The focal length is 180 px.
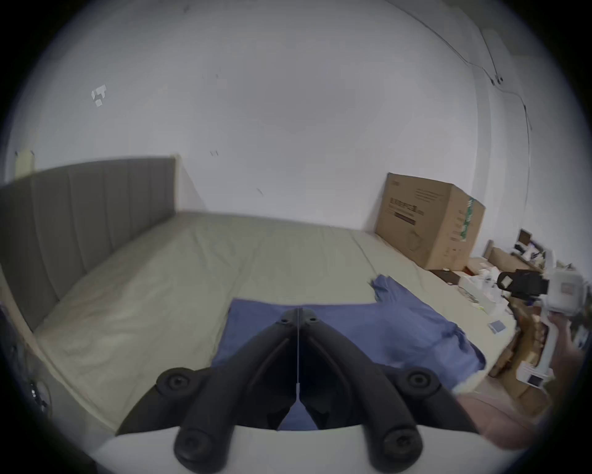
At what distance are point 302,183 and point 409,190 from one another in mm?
730

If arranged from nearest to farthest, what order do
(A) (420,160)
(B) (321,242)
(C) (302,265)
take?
(C) (302,265)
(B) (321,242)
(A) (420,160)

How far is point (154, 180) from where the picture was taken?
2.238 feet

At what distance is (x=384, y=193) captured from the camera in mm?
1244

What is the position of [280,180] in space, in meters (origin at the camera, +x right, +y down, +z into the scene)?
(-0.105, -0.379, 1.107)

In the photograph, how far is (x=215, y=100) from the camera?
831 millimetres

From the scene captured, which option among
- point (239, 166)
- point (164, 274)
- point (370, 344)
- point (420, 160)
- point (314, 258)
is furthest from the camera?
point (420, 160)

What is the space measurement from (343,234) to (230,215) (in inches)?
29.95

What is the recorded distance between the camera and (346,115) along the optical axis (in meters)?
0.989

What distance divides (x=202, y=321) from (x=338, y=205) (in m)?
1.121

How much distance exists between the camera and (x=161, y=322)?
0.283m

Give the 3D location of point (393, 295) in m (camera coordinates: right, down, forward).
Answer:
(0.331, 0.196, 0.518)

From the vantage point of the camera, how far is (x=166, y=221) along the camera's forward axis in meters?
0.830

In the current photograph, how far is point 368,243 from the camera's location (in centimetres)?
104.8

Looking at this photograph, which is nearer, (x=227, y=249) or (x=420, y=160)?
(x=227, y=249)

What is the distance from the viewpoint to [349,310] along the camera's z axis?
0.440 m

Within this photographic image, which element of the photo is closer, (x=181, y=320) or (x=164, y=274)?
(x=181, y=320)

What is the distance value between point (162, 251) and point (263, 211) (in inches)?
28.57

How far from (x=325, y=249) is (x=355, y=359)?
78.4cm

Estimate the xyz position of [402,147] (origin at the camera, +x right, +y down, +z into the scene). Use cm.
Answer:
(84.7, -71.7, 111.6)

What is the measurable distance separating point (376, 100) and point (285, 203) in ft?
3.485

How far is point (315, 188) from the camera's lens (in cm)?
116.1
